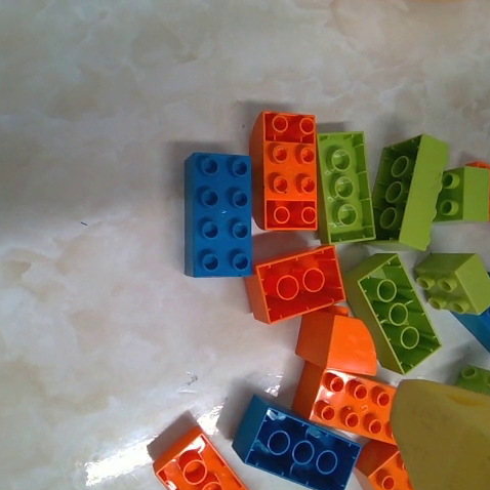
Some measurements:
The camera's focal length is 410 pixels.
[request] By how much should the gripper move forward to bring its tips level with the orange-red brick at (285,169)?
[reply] 144mm
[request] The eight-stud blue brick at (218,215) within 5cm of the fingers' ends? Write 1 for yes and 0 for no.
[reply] 0
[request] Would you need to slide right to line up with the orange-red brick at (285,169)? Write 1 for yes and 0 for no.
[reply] 1
